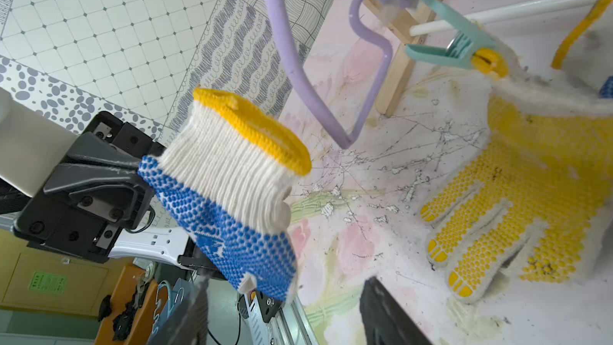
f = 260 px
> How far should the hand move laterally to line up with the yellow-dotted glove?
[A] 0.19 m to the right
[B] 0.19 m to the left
[A] 0.19 m to the right
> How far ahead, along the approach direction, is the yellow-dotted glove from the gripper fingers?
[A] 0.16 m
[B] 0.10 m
[B] 0.10 m
